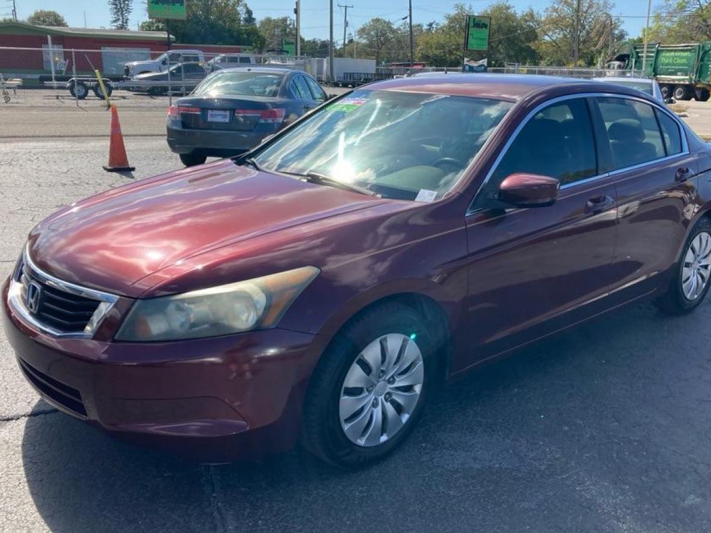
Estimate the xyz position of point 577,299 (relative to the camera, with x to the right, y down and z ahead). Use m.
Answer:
(1.26, 0.18, 4.05)

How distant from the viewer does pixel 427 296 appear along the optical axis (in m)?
3.18

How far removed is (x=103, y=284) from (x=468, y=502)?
1.70 metres

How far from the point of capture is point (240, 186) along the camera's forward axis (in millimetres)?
3736

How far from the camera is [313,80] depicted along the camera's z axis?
12253mm

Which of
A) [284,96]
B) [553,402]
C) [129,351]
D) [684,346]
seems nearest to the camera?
[129,351]

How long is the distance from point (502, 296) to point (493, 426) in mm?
649

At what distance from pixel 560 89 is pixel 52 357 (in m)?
3.02

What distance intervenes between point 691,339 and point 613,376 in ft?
3.21

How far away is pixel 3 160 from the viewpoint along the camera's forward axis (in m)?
10.9

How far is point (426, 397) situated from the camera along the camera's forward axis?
336cm

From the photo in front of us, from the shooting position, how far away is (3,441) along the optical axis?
3.28m

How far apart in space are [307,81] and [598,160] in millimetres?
8213

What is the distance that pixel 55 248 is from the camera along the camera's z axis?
3.10m

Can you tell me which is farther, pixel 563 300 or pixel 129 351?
pixel 563 300

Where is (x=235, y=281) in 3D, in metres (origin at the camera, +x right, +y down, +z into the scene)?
(-0.45, 0.06, 2.71)

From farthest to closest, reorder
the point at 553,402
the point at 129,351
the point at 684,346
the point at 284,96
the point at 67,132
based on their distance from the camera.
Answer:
the point at 67,132, the point at 284,96, the point at 684,346, the point at 553,402, the point at 129,351

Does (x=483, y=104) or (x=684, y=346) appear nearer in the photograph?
(x=483, y=104)

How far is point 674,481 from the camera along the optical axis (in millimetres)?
3168

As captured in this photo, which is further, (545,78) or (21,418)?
(545,78)

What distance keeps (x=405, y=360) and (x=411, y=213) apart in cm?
66

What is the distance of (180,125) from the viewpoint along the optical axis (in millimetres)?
10004

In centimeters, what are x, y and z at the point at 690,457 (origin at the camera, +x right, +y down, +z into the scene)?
(158, 90, 337)
